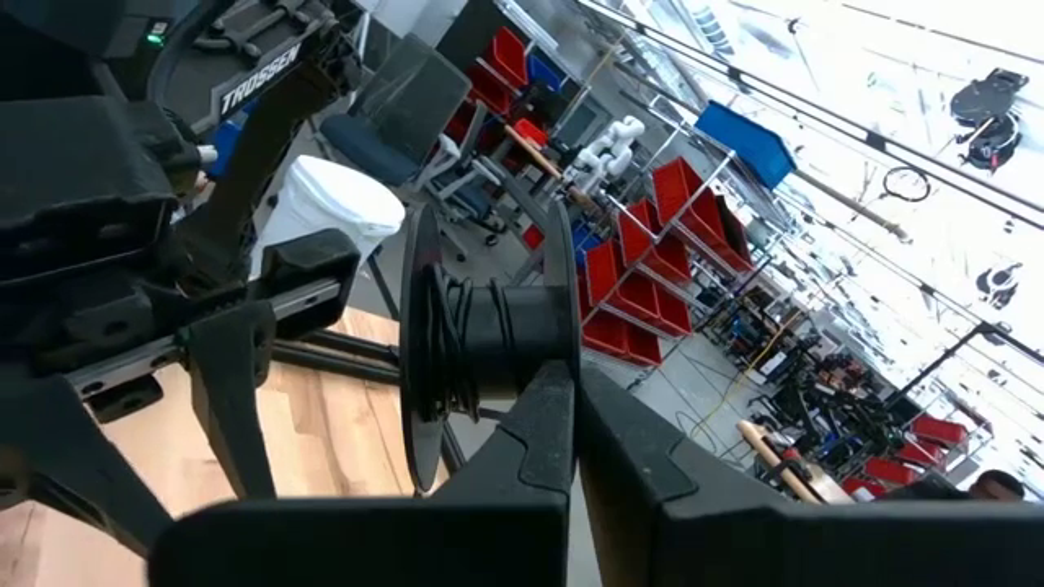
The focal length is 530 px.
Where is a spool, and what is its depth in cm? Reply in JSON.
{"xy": [483, 331], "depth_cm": 12.0}
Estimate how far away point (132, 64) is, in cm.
19.3
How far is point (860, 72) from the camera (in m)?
3.900
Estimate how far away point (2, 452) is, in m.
0.141
